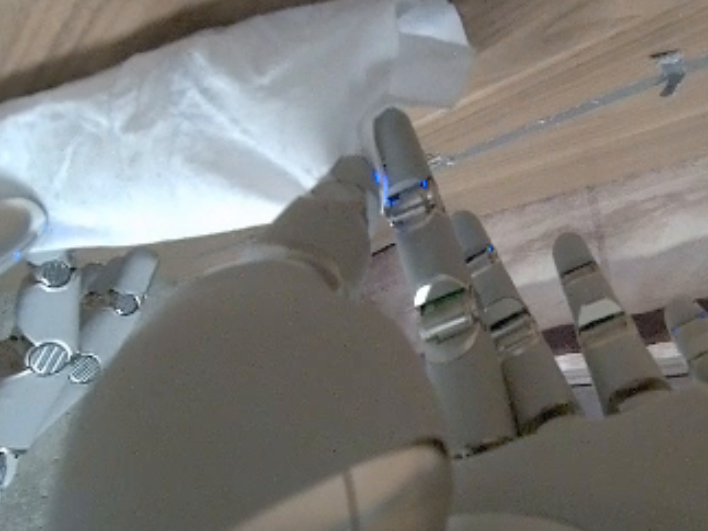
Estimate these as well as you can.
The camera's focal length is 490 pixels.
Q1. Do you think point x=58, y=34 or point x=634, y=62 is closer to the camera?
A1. Point x=58, y=34

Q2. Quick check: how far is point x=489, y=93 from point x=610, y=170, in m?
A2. About 0.284 metres

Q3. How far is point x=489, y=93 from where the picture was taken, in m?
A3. About 0.247 metres

